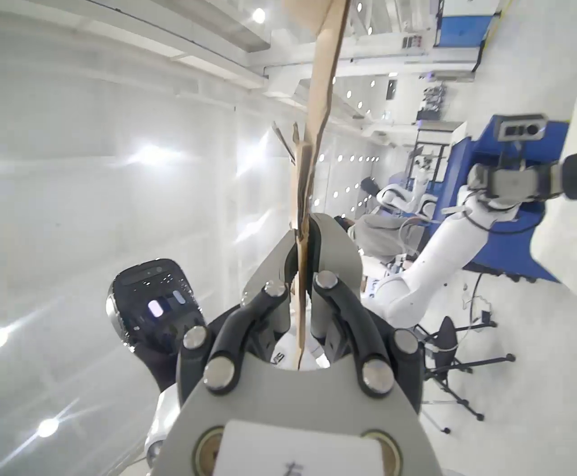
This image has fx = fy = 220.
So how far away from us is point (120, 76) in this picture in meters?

2.74 m

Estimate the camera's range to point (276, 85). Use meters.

4.43 m

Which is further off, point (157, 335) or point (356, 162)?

Point (356, 162)

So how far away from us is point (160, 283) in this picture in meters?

0.46 m

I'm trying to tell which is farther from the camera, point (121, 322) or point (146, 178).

Point (146, 178)

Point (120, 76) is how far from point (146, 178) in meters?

1.43 m

